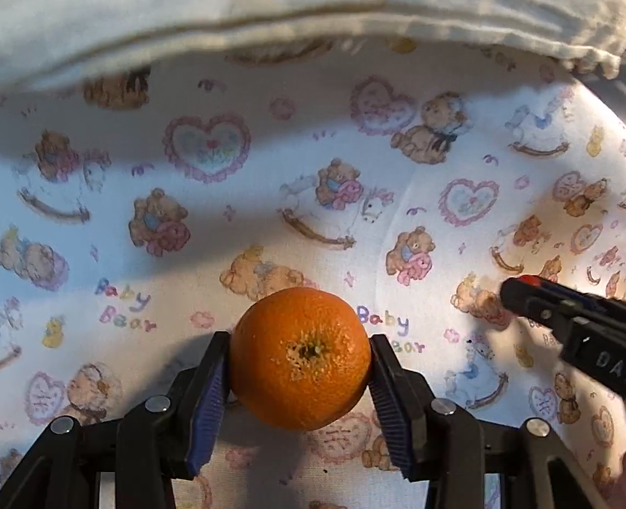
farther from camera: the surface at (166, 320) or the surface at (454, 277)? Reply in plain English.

My answer is the surface at (454, 277).

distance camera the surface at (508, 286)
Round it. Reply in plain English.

Around 17 cm.

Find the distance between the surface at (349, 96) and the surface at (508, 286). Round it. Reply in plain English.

Estimated: 14 cm.

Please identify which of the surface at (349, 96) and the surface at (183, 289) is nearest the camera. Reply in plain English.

The surface at (349, 96) is closest.

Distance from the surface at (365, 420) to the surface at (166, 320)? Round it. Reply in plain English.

10 cm

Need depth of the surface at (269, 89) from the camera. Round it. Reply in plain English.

12 cm from the camera.

